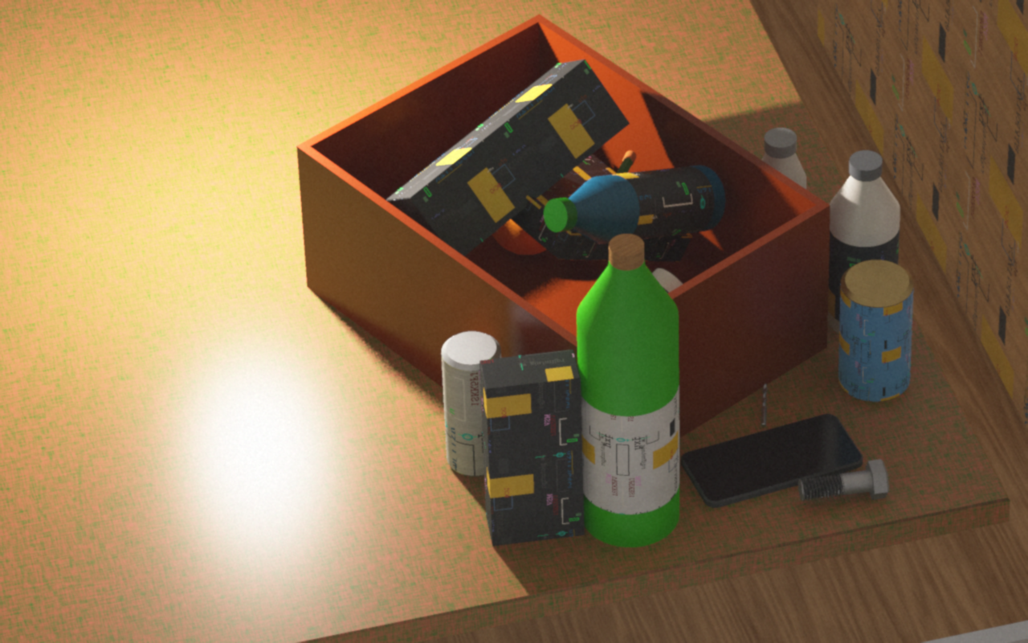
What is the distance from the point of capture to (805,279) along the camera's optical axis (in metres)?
4.176

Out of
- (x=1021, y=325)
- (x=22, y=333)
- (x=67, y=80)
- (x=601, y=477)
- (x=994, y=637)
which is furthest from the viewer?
(x=1021, y=325)

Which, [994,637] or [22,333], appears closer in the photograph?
[994,637]

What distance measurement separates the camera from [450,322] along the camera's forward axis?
4.157 m

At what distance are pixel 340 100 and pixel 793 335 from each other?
0.606m

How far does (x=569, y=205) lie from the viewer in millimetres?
4106

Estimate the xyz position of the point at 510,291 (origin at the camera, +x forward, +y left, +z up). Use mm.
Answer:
(4063, 3, 27)

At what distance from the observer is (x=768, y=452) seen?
13.559 feet

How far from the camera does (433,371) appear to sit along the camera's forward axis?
13.862ft

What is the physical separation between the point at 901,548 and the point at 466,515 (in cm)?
136.4

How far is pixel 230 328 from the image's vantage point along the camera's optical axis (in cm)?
429.9

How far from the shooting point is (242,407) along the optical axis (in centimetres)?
421.1

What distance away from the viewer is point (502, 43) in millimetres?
4349

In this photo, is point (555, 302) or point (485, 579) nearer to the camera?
point (485, 579)

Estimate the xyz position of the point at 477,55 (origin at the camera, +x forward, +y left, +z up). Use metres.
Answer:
(4.332, 0.035, 0.253)

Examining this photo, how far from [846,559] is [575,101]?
4.202 ft

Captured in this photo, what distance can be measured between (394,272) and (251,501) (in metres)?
0.256
